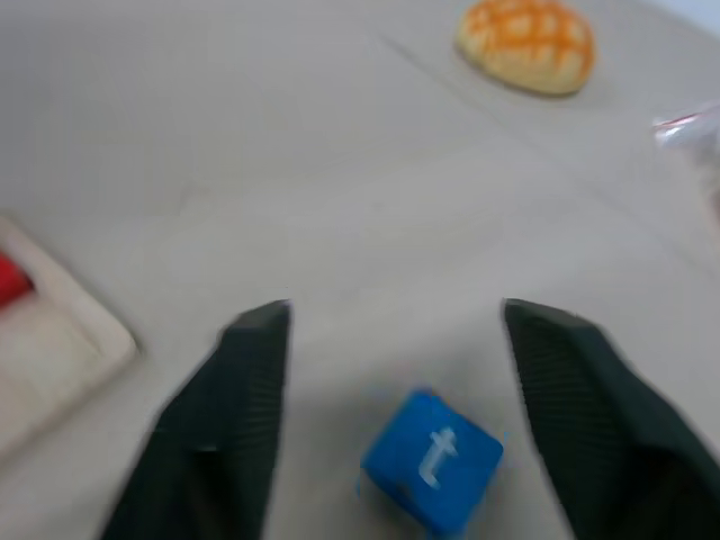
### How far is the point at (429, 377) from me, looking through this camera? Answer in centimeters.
13.7 centimeters

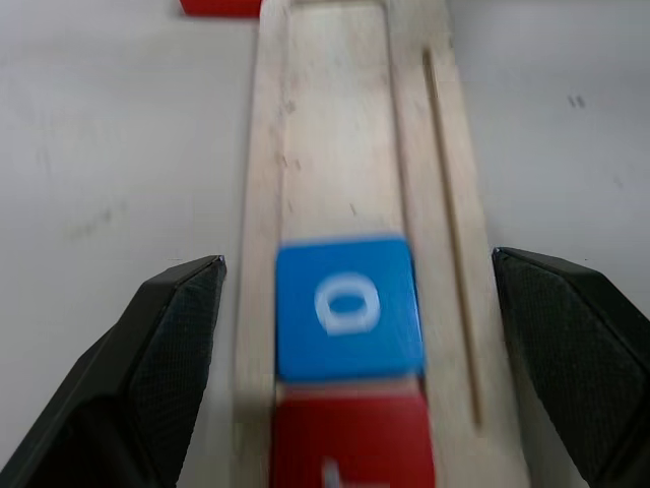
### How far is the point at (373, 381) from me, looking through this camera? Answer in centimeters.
8.5 centimeters

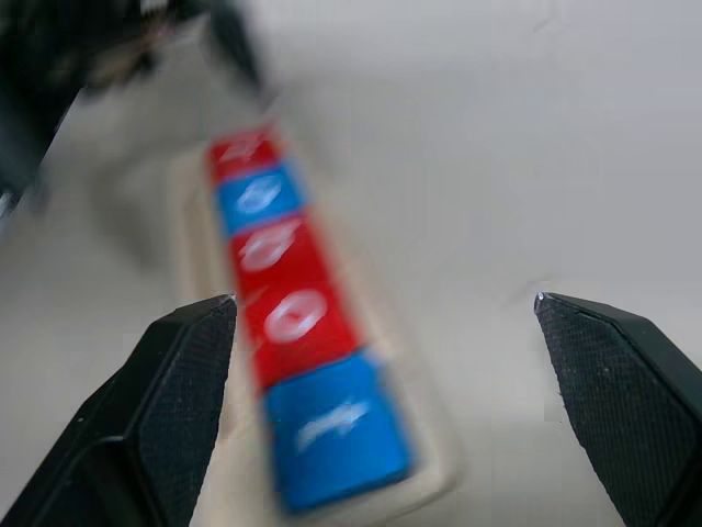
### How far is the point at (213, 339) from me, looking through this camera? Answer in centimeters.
8.5 centimeters

